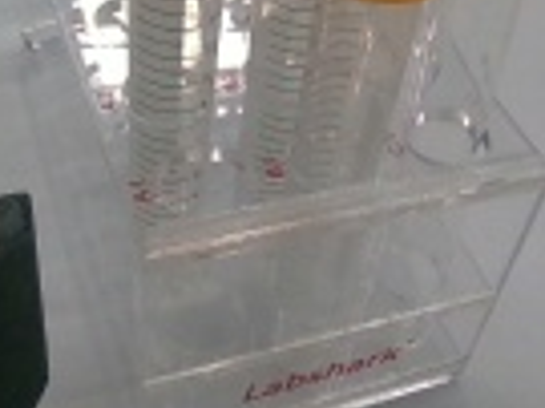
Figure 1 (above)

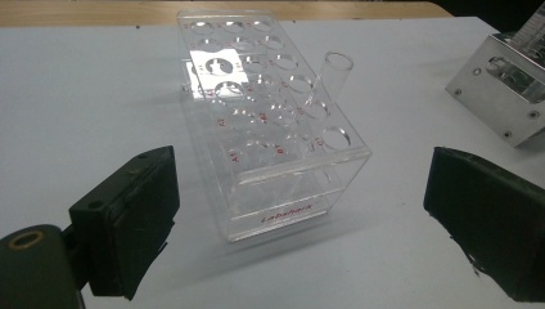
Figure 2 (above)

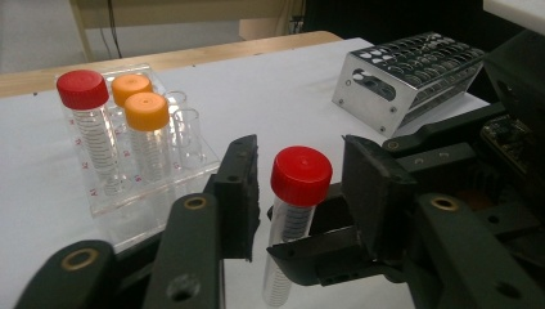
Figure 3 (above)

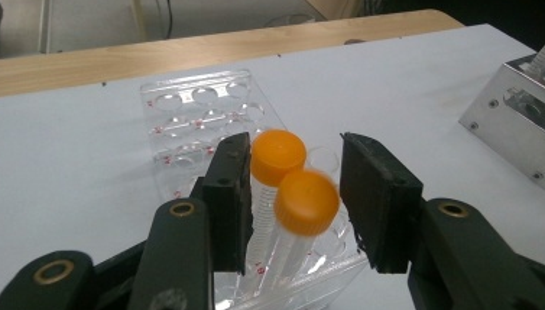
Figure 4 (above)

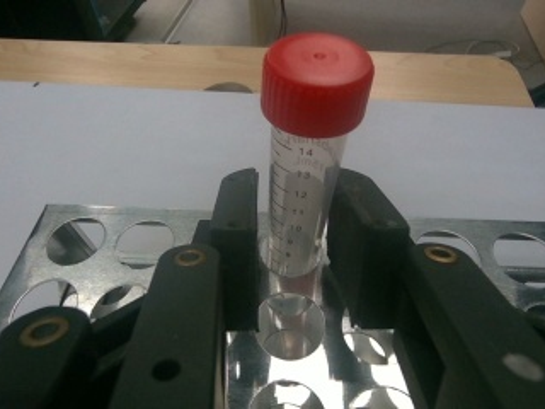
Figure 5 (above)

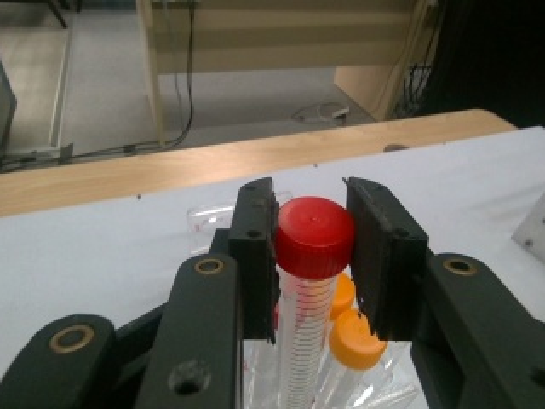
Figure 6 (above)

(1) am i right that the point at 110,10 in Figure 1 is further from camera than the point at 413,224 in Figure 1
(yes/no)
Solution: yes
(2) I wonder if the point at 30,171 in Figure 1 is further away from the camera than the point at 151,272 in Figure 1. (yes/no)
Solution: yes
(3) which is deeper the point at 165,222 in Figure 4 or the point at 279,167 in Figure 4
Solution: the point at 279,167 in Figure 4
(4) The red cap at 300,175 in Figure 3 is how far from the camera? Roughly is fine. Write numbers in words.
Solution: ninety-three millimetres
